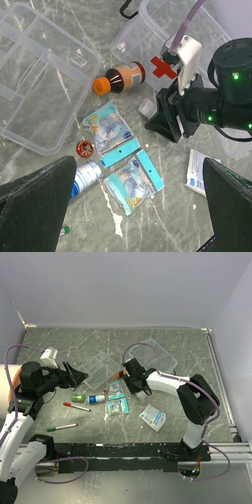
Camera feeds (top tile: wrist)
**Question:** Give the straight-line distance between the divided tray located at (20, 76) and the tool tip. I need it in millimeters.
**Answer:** 299

